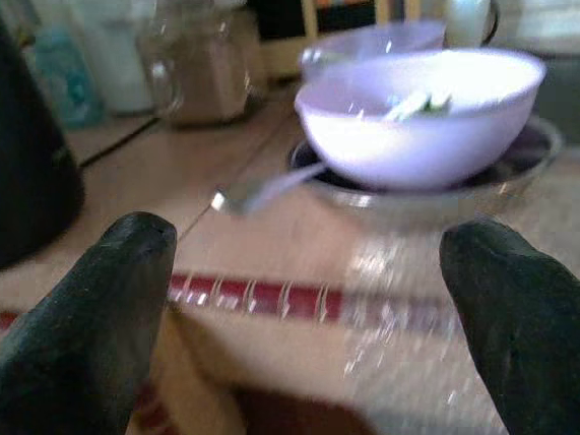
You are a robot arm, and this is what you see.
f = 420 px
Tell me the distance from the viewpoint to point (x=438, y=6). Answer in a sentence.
From the viewpoint of this photo, point (x=438, y=6) is 58.1 centimeters away.
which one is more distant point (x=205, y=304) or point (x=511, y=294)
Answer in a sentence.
Of the pair point (x=205, y=304) and point (x=511, y=294), the one farther out is point (x=205, y=304).
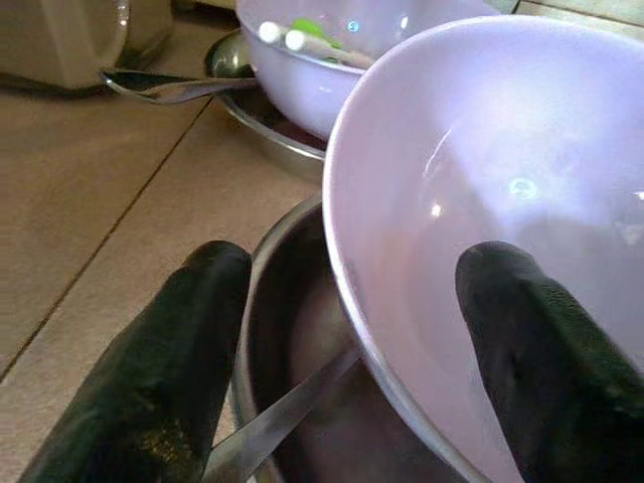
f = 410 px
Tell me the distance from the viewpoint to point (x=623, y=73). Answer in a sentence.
From the viewpoint of this photo, point (x=623, y=73) is 13.3 centimeters away.
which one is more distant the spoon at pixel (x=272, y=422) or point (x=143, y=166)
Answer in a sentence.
Of the pair the spoon at pixel (x=272, y=422) and point (x=143, y=166), the one farther out is point (x=143, y=166).
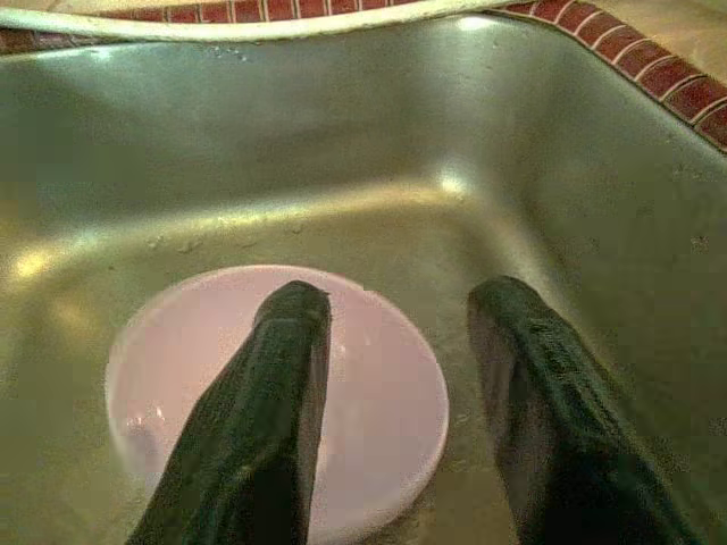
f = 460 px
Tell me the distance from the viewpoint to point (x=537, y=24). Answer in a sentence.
From the viewpoint of this photo, point (x=537, y=24) is 25.5 centimeters away.
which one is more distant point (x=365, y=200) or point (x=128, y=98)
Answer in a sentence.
Of the pair point (x=365, y=200) and point (x=128, y=98), the one farther out is point (x=365, y=200).
